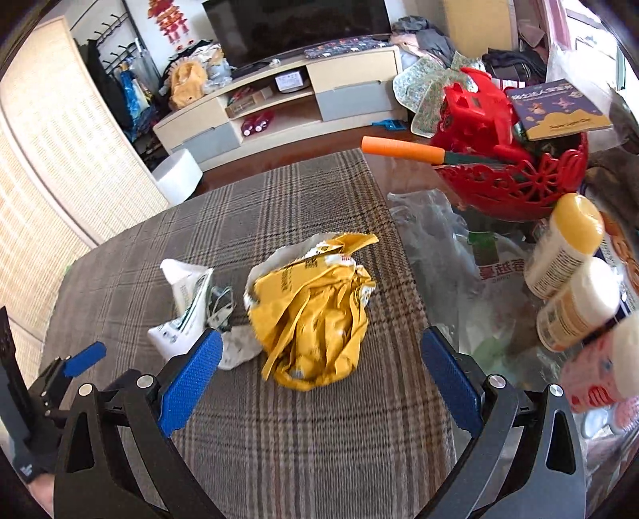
Q1. Which is further into the scene, the surface at (294, 100) or the shiny red plastic basket @ (515, 184)?
A1. The surface at (294, 100).

Q2. At what distance from the camera does the crumpled yellow foil wrapper @ (315, 315) appear in cm?
A2. 16.1 cm.

Q3. Find the depth of the surface at (396, 453). Use cm.
A3. 13.5 cm.

